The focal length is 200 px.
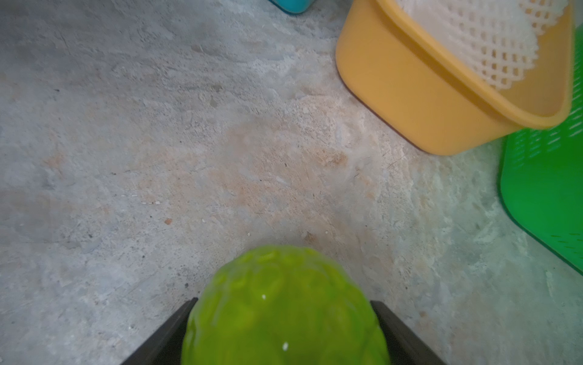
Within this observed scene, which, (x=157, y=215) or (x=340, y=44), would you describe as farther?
(x=340, y=44)

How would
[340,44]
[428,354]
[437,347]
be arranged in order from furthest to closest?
[340,44] > [437,347] > [428,354]

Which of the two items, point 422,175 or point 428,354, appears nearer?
point 428,354

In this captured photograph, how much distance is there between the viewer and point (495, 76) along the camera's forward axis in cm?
17.7

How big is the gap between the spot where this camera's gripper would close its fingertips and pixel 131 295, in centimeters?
8.1

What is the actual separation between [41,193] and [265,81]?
15.5 cm

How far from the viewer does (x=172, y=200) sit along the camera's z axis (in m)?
0.12

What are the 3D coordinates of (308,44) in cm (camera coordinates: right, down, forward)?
(2.4, -12.9, 19.0)

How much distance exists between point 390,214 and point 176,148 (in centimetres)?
16.3

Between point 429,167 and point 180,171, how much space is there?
20.6 cm

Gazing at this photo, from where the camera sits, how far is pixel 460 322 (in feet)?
0.49

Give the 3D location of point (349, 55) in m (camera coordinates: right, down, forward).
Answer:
(0.052, -0.098, 0.157)

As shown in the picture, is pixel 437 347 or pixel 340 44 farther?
pixel 340 44

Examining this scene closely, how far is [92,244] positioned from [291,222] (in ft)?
0.37

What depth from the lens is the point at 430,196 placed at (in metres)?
0.17

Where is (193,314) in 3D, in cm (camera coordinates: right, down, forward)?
(-3.1, 4.0, 7.2)

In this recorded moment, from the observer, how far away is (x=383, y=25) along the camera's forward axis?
124 millimetres

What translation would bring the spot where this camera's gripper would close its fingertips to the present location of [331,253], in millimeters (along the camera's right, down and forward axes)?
(33, -12, 45)

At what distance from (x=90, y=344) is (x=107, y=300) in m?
0.02

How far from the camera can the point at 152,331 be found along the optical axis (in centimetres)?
10.5

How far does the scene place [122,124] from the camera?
0.13 m

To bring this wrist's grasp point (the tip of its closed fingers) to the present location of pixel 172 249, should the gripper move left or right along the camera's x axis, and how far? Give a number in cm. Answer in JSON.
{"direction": "left", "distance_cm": 6.4}

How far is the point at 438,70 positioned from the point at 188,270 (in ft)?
0.61

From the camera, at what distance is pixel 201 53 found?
159 millimetres

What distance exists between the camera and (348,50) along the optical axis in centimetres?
15.7

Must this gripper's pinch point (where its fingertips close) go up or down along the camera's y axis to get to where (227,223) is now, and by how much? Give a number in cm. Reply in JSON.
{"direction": "up", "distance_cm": 3.3}

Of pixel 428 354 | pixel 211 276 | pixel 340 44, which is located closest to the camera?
pixel 428 354
